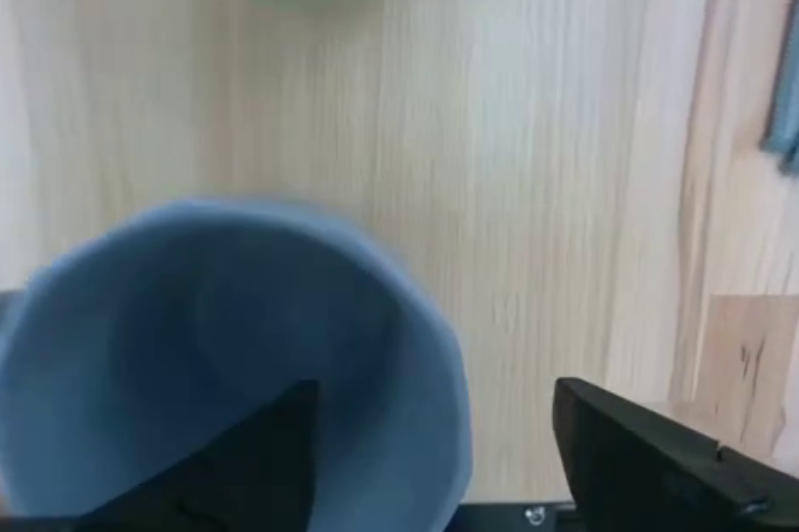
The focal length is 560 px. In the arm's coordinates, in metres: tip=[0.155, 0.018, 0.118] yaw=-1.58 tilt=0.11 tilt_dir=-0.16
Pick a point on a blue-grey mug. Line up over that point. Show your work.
Blue-grey mug: pixel (204, 377)
Spot straight below the gripper: (410, 292)
Offset right in the picture ~ -0.071 m
Offset up in the picture ~ -0.027 m
Picture right, in the arm's axes = (cos(yaw), sin(yaw)) = (cos(-1.58), sin(-1.58)) = (-0.009, -1.000)
Picture up, in the arm's axes = (-sin(yaw), cos(yaw)) = (1.000, -0.009)
Move = offset right * picture right + offset up * picture up = -0.071 * (-0.009, -1.000) + (-0.027) * (1.000, -0.009) = (-0.026, 0.071) m
Goal = tip + move = (0.155, 0.018) + (-0.026, 0.071) = (0.129, 0.089) m
Length of the move = sqrt((-0.026)**2 + 0.071**2) = 0.076 m
Lined up already (within 0.02 m)? 0.076 >= 0.02, so no
